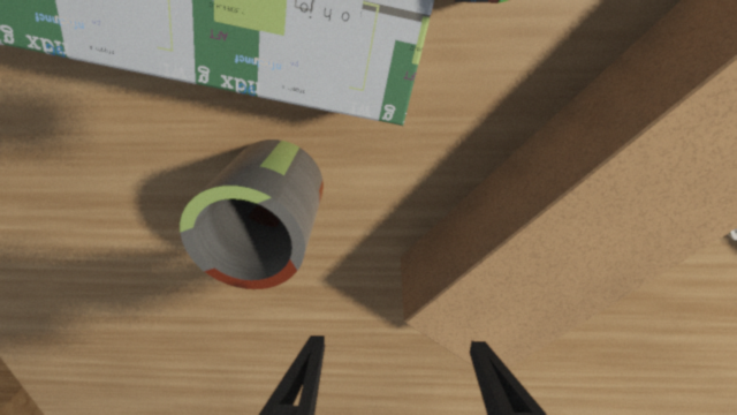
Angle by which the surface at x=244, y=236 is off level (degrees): 89
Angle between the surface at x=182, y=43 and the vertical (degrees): 90
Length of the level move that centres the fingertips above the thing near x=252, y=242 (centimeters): 5.8
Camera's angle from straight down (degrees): 29
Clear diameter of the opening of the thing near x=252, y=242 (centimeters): 3.7
